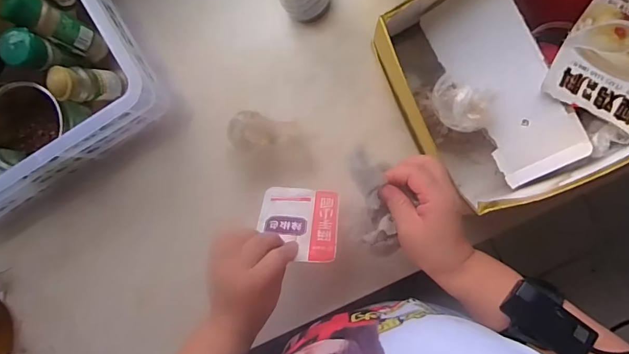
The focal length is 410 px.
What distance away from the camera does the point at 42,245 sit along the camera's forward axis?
1.894 ft

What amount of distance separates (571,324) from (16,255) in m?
0.67

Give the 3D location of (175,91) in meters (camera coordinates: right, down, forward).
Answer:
(-0.191, -0.117, 0.573)

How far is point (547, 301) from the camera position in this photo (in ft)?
1.09

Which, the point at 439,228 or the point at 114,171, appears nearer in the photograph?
the point at 439,228

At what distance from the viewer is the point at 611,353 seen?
32.7 cm

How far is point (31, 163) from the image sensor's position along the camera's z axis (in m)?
0.43

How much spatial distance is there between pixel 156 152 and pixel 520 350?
1.583 ft

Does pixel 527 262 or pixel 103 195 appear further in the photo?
pixel 527 262

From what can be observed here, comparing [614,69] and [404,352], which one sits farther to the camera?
[614,69]

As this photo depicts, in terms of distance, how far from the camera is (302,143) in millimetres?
546

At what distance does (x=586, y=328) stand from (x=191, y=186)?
1.521 feet

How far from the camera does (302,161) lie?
0.55 metres

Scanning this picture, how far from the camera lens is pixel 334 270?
0.54m

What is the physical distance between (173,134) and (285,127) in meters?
0.15

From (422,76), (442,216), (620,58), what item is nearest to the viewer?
(442,216)

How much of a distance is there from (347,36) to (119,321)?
0.50 metres

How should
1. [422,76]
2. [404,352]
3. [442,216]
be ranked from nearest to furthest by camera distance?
1. [404,352]
2. [442,216]
3. [422,76]

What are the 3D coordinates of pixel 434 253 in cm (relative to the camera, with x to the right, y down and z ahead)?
(11.6, 7.3, 39.1)

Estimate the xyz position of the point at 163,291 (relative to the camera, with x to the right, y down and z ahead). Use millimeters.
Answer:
(-210, 158, 570)

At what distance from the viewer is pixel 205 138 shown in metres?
0.55

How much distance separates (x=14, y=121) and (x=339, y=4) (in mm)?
428

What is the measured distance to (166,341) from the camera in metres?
0.56
